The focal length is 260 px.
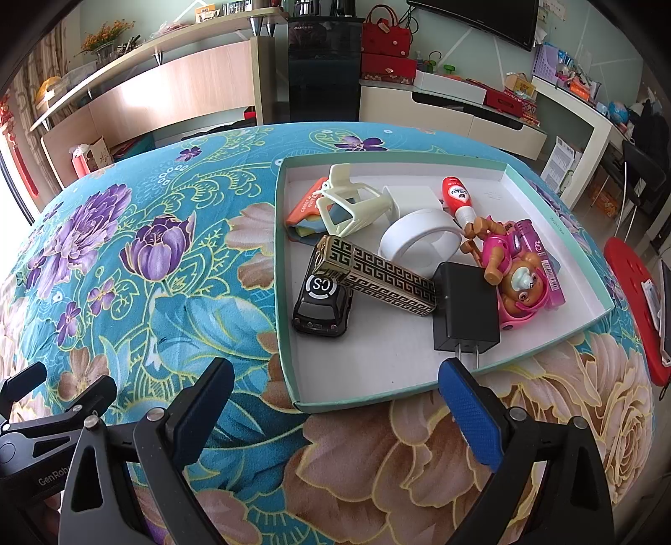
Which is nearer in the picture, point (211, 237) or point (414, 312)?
point (414, 312)

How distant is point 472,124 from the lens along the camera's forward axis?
1.07 metres

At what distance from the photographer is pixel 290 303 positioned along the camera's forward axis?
166 millimetres

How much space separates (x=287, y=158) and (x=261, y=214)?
2.60 inches

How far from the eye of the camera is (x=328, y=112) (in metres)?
1.02

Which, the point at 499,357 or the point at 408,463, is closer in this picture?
the point at 408,463

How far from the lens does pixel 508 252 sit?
14.7cm

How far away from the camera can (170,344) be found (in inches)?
5.80

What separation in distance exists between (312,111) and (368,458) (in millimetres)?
1297

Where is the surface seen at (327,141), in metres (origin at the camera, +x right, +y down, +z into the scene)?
(-0.009, -0.195, 0.303)

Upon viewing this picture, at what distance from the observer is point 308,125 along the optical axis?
0.33m

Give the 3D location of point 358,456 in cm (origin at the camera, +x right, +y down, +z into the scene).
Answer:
(1.3, 9.0, 11.5)

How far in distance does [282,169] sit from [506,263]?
21.1 cm

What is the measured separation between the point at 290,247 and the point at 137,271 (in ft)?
0.49

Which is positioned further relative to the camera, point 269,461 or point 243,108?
point 243,108

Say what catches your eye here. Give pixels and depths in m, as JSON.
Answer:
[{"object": "gold patterned box", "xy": [377, 273], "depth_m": 0.142}, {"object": "small red-and-white bottle", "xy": [456, 196], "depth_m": 0.216}, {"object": "pink toy dog", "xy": [520, 276], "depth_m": 0.137}, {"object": "cream plastic clip", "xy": [347, 206], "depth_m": 0.164}, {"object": "black charger", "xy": [461, 310], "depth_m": 0.137}, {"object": "orange packet", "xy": [303, 206], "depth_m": 0.197}]

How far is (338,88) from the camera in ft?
3.02

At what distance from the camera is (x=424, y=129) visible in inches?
13.59
